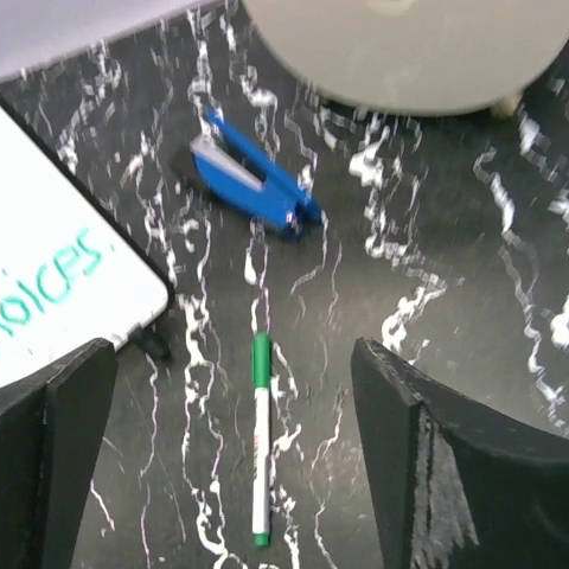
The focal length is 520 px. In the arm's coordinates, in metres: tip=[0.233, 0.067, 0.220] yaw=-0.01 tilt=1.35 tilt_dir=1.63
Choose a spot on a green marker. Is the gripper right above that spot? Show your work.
Green marker: pixel (262, 340)
Where the gripper would land: (346, 459)
Error right in the picture ~ -0.054 m
Error up in the picture ~ 0.087 m
Picture right, in the arm's axes = (cos(yaw), sin(yaw)) = (cos(-0.01), sin(-0.01)) = (1.000, -0.010)
Picture up, in the arm's axes = (-sin(yaw), cos(yaw)) = (0.010, 1.000)
Move = error right * picture right + error up * picture up = -0.054 * (1.000, -0.010) + 0.087 * (0.010, 1.000) = (-0.053, 0.088) m
Target = tip + move = (0.233, 0.067) + (-0.053, 0.088) = (0.180, 0.155) m
Distance to move = sqrt((-0.053)**2 + 0.088**2) = 0.103 m
Lined up (within 0.02 m)? 0.103 >= 0.02, so no
